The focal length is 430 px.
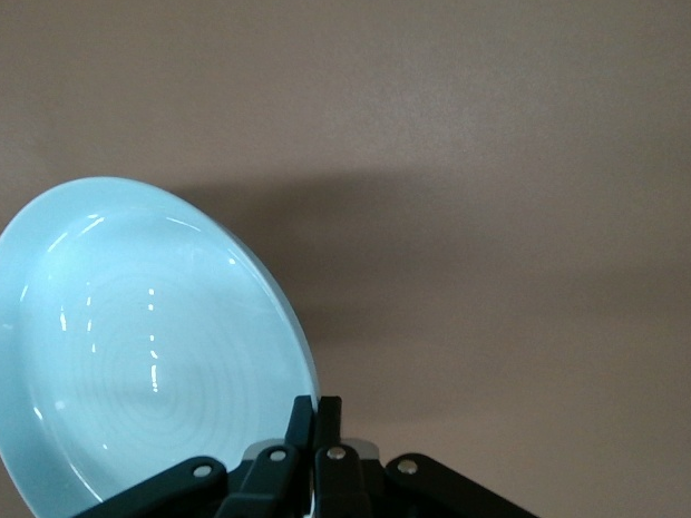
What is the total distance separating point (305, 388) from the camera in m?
0.15

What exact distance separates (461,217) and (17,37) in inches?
11.87

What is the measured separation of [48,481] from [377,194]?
226 millimetres

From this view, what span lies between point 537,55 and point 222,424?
27.1cm

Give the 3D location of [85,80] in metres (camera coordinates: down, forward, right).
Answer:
(-0.113, 0.271, -0.164)

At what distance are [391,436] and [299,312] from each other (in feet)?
0.39

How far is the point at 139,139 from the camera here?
27.9 cm

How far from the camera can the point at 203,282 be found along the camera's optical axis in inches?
6.08

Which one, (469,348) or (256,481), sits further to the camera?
(469,348)

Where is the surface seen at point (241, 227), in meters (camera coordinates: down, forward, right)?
(-0.021, 0.291, -0.070)

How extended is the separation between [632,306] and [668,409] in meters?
0.09

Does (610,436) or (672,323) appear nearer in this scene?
(672,323)

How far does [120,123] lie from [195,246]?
176 millimetres

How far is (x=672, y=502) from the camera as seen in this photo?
335 mm

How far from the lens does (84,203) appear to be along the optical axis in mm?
150

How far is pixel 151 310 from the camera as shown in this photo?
163 mm

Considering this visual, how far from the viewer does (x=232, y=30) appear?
264 millimetres

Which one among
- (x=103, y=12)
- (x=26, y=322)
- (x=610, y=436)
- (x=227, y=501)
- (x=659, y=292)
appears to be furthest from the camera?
(x=610, y=436)

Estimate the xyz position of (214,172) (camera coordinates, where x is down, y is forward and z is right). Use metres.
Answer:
(-0.057, 0.283, -0.086)

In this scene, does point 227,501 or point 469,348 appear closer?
point 227,501

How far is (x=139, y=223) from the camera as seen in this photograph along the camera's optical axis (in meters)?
0.15

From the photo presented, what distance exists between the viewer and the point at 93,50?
0.877 feet

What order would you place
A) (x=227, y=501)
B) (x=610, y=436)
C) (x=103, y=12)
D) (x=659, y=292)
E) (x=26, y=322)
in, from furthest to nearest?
(x=610, y=436), (x=659, y=292), (x=103, y=12), (x=26, y=322), (x=227, y=501)
